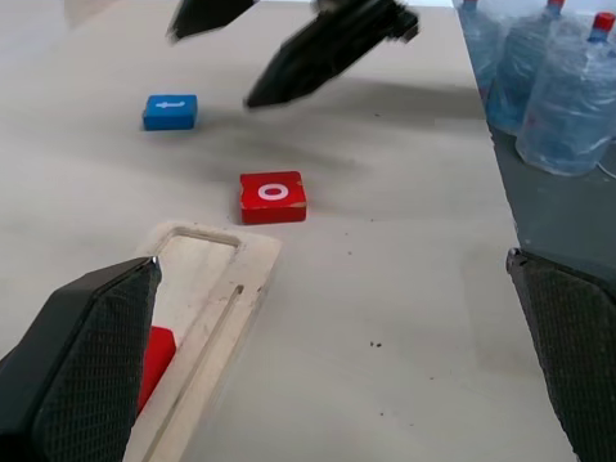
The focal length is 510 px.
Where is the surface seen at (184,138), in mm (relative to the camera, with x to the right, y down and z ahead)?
(-75, -57, 308)

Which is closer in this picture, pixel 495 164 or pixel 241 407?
pixel 241 407

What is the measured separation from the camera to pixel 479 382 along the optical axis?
0.573 ft

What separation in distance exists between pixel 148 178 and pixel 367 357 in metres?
0.159

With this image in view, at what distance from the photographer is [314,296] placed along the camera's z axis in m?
0.205

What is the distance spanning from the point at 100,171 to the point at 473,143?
21.9cm

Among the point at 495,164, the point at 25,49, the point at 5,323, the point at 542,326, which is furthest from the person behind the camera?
the point at 25,49

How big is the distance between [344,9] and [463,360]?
0.156m

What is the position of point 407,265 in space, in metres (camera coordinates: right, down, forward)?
(0.043, 0.015, 0.223)

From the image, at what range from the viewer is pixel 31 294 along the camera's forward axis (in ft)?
0.663

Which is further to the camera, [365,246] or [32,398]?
[365,246]

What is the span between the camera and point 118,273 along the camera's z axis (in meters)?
0.087

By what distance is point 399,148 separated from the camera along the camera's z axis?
30.3cm

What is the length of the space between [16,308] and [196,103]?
176mm

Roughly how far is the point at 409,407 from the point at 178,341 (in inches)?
3.30

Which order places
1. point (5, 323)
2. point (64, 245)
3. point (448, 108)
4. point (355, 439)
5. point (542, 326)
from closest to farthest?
point (542, 326)
point (355, 439)
point (5, 323)
point (64, 245)
point (448, 108)

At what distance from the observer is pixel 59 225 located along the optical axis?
23.8 centimetres

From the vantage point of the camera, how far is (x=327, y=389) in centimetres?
17.0

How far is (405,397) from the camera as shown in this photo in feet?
0.555

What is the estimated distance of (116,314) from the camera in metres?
0.079

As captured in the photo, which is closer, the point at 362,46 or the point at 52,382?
the point at 52,382

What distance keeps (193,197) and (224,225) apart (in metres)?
0.030

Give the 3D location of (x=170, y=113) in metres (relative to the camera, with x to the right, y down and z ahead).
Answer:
(-0.084, -0.072, 0.311)
